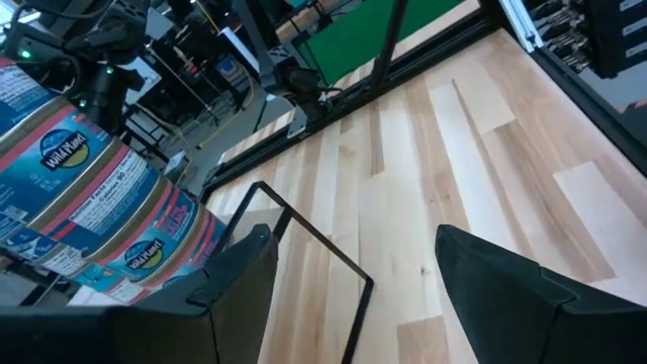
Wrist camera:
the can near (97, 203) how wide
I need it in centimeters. 4.1 cm wide.
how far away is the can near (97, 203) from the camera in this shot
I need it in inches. 8.5 in.
